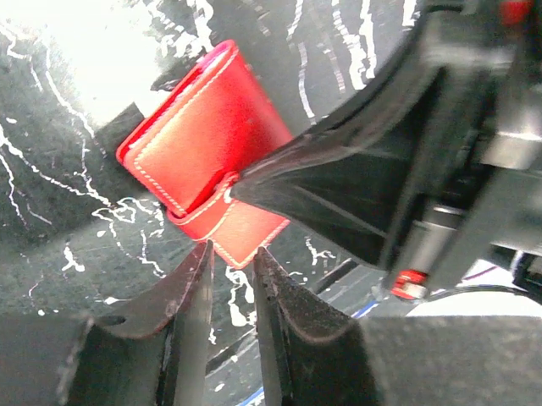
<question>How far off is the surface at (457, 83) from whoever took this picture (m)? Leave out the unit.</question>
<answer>0.093</answer>
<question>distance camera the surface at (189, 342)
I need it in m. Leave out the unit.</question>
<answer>0.085</answer>
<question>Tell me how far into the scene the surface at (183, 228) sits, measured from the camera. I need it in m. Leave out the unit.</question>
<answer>0.185</answer>
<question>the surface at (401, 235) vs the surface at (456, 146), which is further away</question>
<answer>surface at (401, 235)</answer>
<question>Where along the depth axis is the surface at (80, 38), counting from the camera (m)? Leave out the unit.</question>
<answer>0.140</answer>
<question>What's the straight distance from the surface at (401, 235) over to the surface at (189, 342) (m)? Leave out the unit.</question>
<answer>0.088</answer>
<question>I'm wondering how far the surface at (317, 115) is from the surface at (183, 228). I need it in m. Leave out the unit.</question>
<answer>0.111</answer>
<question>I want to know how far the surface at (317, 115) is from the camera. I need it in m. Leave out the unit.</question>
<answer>0.233</answer>
